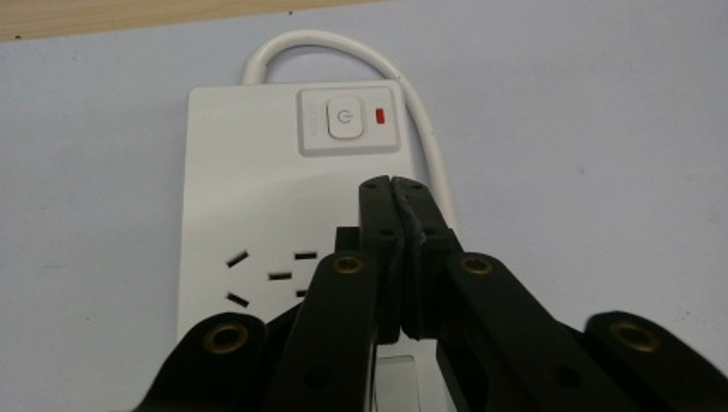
**Question:** What's the as-the-crow-flies distance from the spot at pixel (445, 42) to the red lamp at (382, 114) (cm)? Round it. Answer in JSON.
**Answer:** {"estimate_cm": 7}

**Question:** Give me the range from the camera to the red lamp at (382, 114). Measure in cm. Round it. Answer in JSON.
**Answer:** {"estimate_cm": 15}

**Question:** Compute the depth of the white power strip at (258, 172) in camera coordinates. Measure in cm. Round it. Answer in JSON.
**Answer:** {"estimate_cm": 14}

**Question:** From the camera's point of view, how much farther is the spot at pixel (7, 213) than the spot at pixel (455, 268) (cm)? Round it. Answer in JSON.
**Answer:** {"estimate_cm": 8}

**Question:** How much greater is the camera distance to the spot at pixel (445, 42) than to the spot at pixel (653, 268) (cm)? Round it. Answer in JSON.
**Answer:** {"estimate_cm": 3}

**Question:** How far away does the spot at pixel (531, 388) sit from the point where this was shot (cm)? Round it. Answer in JSON.
**Answer:** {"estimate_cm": 5}

**Question:** depth of the spot at pixel (71, 72)
Measure in cm. Round it. Answer in JSON.
**Answer:** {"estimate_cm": 17}

**Question:** Quick one: depth of the spot at pixel (127, 237) (cm)? Round it. Answer in JSON.
**Answer:** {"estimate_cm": 15}

